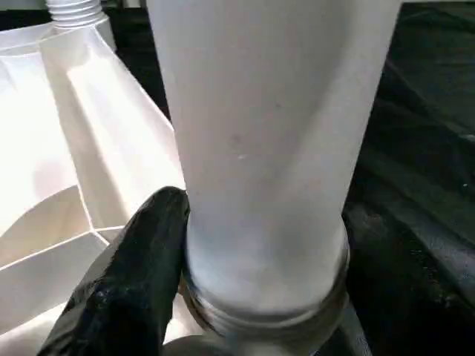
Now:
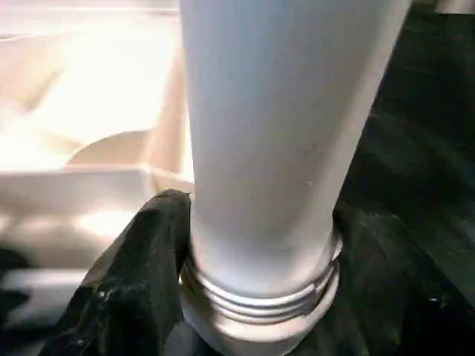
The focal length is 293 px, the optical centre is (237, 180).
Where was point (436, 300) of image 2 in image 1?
on the gripper
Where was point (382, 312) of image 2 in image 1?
on the gripper
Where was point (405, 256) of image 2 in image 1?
on the gripper
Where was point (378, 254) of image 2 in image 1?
on the gripper
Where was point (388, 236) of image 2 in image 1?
on the gripper
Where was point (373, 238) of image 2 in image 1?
on the gripper
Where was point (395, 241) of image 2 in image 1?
on the gripper
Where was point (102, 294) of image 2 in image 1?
on the gripper
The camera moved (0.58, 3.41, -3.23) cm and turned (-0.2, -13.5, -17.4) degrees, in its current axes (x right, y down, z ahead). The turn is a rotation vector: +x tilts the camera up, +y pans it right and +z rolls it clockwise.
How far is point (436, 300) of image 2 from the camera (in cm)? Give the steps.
Same point in image 1: it moves with the camera, so can't triangulate
Estimated depth ≈ 5.3 cm
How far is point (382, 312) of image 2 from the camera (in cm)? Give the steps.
Same point in image 1: it moves with the camera, so can't triangulate
Estimated depth ≈ 6.7 cm
